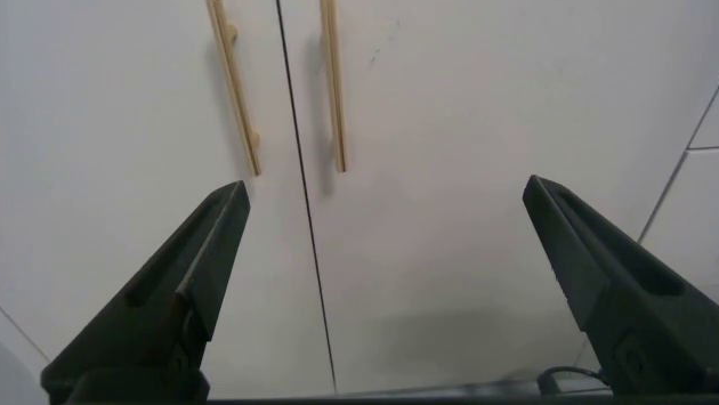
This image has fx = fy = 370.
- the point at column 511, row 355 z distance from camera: 23.1 in
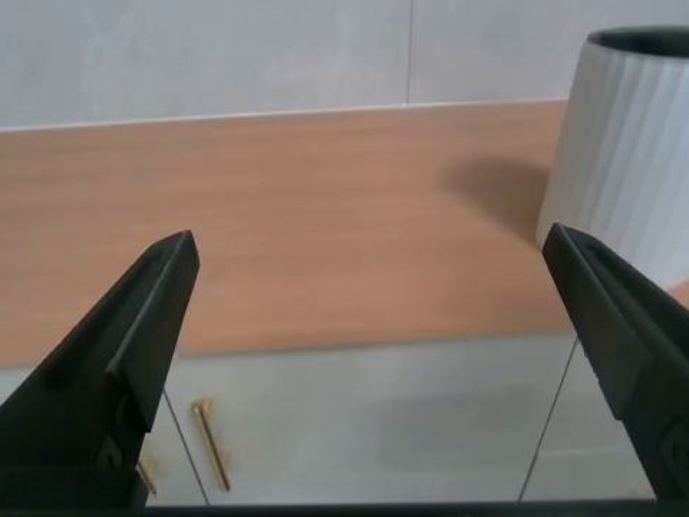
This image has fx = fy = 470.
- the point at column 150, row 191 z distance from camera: 23.5 in
